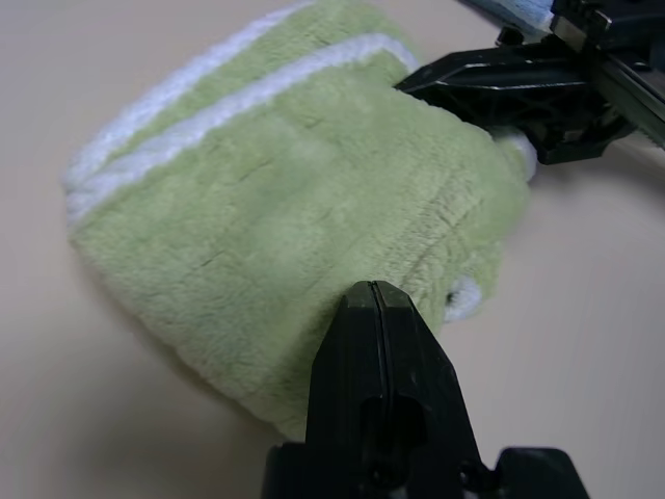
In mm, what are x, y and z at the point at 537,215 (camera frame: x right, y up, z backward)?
(113, 22, -227)

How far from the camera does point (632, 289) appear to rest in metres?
0.214

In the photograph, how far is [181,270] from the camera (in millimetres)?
161

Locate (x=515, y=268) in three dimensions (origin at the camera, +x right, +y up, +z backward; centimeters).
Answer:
(9.0, -0.6, -20.3)

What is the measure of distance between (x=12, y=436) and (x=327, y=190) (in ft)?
0.445

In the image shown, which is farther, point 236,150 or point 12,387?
point 236,150

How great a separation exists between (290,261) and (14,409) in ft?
0.325

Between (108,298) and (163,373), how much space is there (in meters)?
0.034

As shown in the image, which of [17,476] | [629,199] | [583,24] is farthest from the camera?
[629,199]

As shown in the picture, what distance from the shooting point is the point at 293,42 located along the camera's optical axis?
203 millimetres

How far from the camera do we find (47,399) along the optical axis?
120 millimetres

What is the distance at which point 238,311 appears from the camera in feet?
0.526

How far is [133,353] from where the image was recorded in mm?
134

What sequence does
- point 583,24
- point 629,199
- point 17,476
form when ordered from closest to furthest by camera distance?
point 17,476 → point 583,24 → point 629,199

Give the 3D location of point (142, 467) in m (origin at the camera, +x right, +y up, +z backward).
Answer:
(-0.057, -0.063, -0.121)

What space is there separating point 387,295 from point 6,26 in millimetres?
237

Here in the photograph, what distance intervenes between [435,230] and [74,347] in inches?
5.79

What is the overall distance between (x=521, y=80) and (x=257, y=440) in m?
0.169

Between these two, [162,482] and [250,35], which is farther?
[250,35]

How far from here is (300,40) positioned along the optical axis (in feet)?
0.655

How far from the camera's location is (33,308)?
0.133 meters

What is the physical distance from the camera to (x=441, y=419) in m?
0.102

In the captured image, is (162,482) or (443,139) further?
(443,139)
